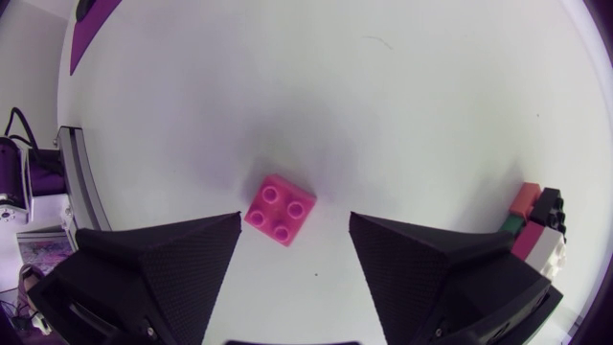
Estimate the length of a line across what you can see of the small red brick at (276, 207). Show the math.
Physical span ≈ 3.2 cm
Endpoints: (255, 195), (303, 223)
Span in pixels = √((303 − 255)² + (223 − 195)²) = 56 px
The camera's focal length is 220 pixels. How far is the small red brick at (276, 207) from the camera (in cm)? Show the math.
Depth = focal length × physical span / span in pixels = 220 × 3.2 / 56 = 12.6 cm
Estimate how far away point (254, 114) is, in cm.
14.2
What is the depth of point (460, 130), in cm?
12.0
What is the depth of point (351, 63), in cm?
13.3
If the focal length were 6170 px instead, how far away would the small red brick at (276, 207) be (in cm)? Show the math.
Depth = focal length × physical span / span in pixels = 6170 × 3.2 / 56 = 352.6 cm
